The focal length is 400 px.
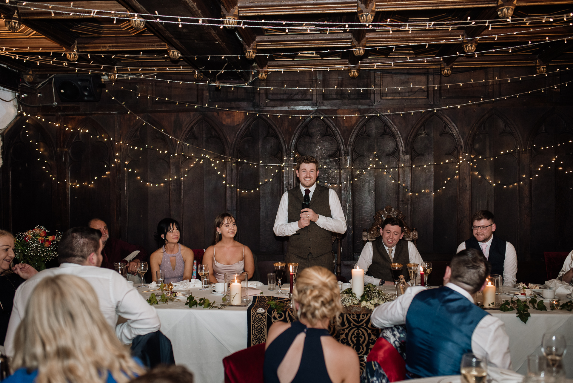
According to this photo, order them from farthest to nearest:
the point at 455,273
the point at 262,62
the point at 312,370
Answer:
the point at 262,62 → the point at 455,273 → the point at 312,370

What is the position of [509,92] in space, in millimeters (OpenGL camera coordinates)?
(3071, 1366, -5484)

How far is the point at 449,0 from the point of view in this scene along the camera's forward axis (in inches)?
140

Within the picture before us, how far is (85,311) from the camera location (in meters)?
1.18

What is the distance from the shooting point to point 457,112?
555 cm

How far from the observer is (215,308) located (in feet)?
8.96

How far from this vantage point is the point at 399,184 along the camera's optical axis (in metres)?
5.62

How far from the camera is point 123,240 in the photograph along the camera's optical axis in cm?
538

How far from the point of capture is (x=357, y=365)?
161 centimetres

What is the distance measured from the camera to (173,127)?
5.83m

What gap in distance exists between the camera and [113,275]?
205 centimetres

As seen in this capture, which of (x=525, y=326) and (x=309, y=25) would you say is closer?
(x=525, y=326)

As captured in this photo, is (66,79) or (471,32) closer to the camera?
(471,32)

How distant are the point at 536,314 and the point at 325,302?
1.70 m

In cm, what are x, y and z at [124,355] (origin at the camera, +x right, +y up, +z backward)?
(-52, -52, -128)

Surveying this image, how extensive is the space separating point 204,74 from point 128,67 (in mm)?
958

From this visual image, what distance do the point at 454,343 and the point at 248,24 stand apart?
3447 millimetres

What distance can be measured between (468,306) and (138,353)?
1.68 meters

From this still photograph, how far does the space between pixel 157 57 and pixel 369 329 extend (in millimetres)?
4423

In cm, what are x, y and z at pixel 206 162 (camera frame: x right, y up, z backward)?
(-118, 42, -583)

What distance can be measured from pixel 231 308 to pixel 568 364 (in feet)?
7.26

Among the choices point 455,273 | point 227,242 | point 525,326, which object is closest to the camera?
point 455,273

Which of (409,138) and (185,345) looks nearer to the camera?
(185,345)
